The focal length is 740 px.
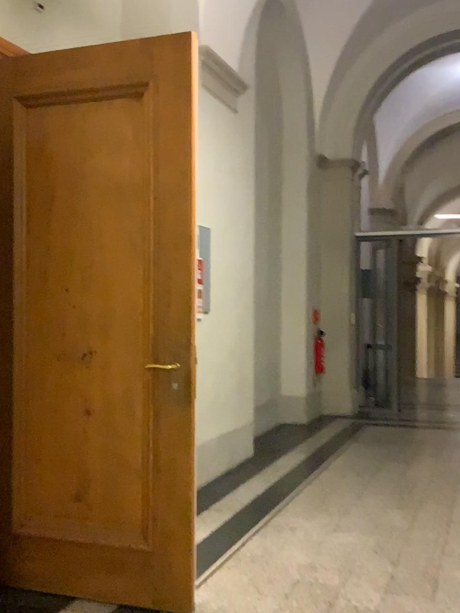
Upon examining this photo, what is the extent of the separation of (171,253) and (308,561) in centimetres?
165

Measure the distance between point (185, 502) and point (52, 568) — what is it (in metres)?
0.72

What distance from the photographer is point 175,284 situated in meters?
3.03

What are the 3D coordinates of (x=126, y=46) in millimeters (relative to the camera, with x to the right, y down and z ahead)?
(-437, -1093, 3152)

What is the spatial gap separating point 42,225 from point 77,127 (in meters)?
0.45

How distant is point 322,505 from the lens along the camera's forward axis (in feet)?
14.8

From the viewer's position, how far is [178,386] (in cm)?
304

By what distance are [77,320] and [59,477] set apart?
70 centimetres

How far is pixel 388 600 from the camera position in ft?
10.1

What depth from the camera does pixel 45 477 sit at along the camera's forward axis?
3.31m

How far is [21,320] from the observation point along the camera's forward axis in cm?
334

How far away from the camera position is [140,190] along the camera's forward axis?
313 centimetres

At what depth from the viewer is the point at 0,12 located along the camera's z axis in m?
3.67

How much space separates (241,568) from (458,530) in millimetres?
1310

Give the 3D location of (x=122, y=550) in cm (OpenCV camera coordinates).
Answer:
(-45, 103, 315)

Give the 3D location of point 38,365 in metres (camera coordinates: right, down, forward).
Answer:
(-0.84, 0.26, 3.31)

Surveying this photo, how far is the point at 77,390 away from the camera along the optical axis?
325cm
